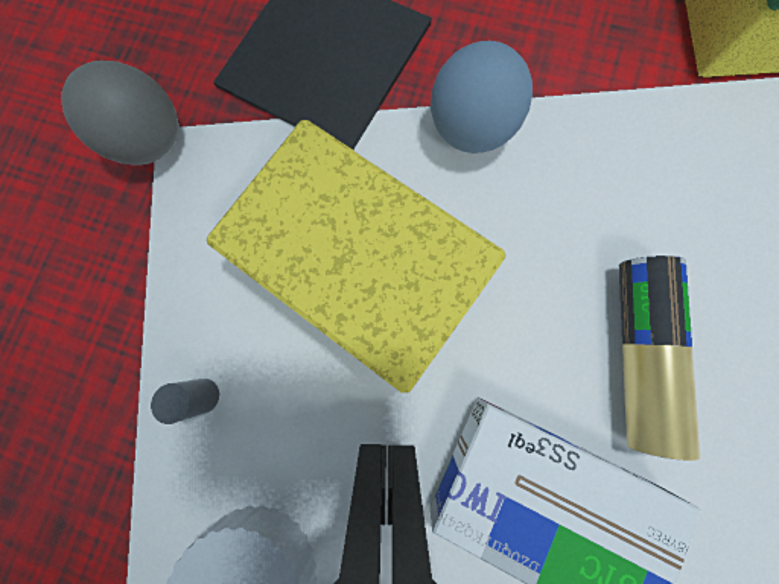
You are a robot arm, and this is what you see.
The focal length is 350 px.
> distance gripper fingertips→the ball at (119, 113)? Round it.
17 centimeters
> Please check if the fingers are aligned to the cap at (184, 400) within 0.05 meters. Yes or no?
No
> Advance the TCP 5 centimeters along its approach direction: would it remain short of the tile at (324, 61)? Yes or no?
Yes
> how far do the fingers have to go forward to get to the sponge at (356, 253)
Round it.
3 centimeters
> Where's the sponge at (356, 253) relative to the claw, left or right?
Left
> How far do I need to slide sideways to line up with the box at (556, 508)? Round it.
Right 6 centimeters
